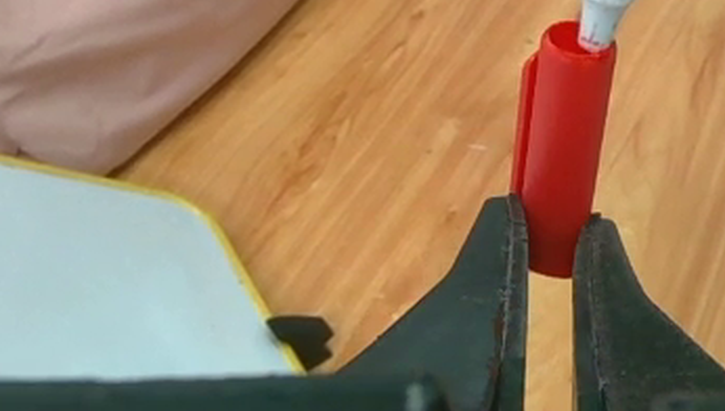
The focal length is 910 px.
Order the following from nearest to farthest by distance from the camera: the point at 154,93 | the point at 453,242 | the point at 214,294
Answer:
the point at 214,294
the point at 453,242
the point at 154,93

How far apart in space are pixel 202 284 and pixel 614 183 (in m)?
0.210

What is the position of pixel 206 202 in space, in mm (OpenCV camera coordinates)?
(-86, -3, 554)

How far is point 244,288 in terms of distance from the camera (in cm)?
46.1

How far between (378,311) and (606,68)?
1.151ft

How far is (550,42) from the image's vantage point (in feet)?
0.398

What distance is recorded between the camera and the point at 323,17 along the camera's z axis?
64.1 cm

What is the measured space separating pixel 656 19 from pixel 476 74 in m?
0.118

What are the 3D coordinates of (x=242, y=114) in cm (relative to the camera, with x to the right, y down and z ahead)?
(-7.2, -5.9, 59.7)

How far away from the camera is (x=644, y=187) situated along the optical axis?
458mm

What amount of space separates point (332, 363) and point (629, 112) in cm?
21.1

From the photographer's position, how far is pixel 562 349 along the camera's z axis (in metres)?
0.417

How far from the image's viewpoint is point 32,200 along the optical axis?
1.429ft

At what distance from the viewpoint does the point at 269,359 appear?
1.377 ft

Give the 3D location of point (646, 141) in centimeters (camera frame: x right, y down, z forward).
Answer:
(15.5, -3.4, 47.8)

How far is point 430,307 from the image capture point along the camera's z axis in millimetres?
101

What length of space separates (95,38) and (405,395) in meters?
0.519

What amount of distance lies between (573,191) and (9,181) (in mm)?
358

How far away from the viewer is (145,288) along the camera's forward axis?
0.420m

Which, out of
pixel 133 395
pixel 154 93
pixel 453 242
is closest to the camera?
pixel 133 395

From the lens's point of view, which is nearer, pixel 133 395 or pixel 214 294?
pixel 133 395

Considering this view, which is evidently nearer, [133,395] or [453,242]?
[133,395]
